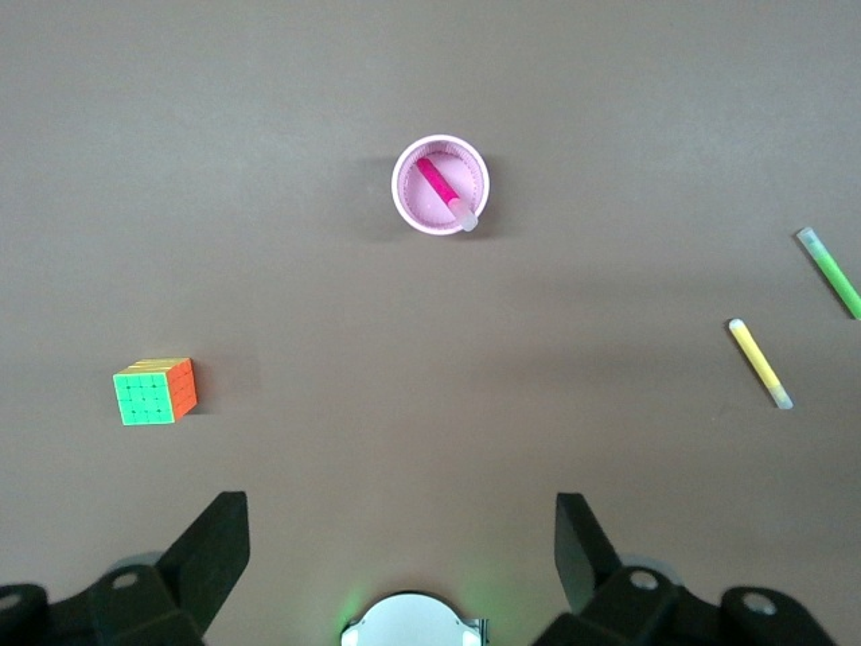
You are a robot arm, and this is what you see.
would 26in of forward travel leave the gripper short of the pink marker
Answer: no
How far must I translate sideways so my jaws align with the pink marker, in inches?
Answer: right 1.4in
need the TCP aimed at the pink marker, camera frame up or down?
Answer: up
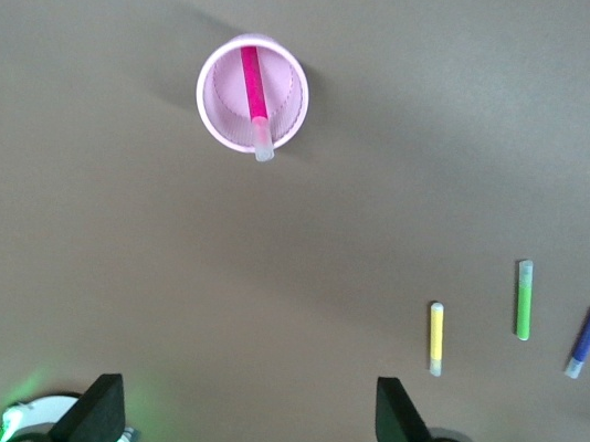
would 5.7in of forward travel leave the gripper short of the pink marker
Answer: yes
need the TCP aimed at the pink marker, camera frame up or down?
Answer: up
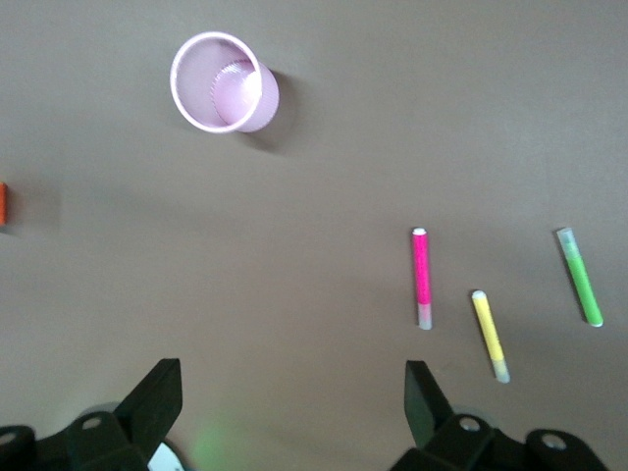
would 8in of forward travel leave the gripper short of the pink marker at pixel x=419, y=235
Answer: yes
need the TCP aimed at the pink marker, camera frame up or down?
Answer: up
